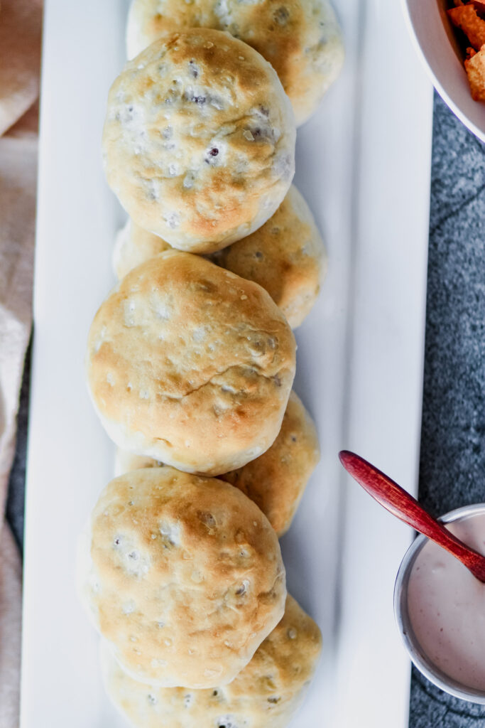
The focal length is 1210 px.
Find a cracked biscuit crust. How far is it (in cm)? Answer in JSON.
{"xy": [199, 140], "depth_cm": 41.1}
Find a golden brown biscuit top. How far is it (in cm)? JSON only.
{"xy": [192, 362], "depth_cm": 41.4}
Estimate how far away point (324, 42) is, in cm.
44.8
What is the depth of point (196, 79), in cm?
41.1
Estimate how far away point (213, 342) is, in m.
0.41
